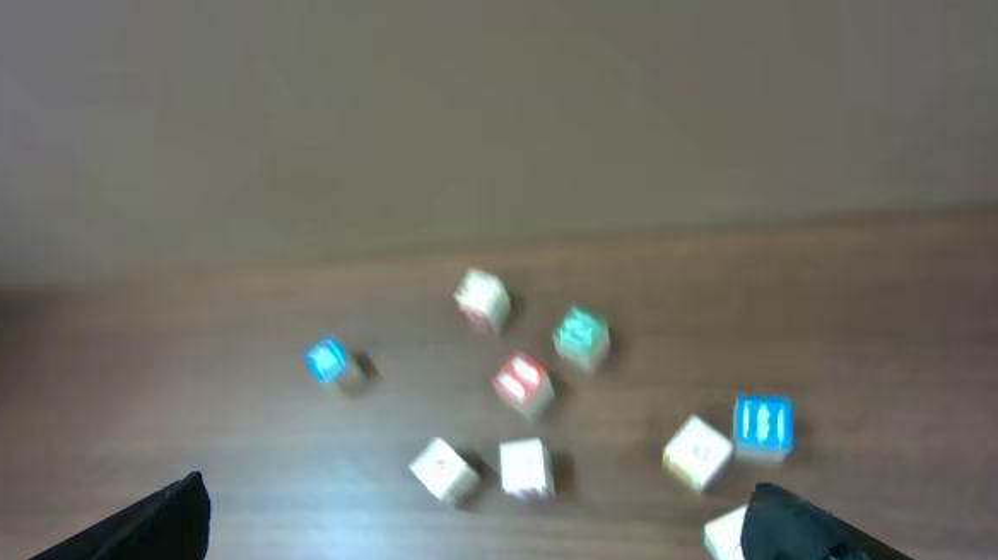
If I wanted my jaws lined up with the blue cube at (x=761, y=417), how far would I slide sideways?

right by 175 millimeters

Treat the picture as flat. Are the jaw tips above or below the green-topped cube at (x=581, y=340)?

below

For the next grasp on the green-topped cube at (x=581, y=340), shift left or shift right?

right

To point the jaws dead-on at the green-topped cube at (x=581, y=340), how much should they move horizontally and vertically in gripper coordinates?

right by 75 millimeters, then down by 122 millimeters

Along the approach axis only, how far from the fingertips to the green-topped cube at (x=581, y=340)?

289 millimeters

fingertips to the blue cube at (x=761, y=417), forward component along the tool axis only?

212 millimeters

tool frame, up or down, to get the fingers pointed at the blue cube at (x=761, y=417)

down

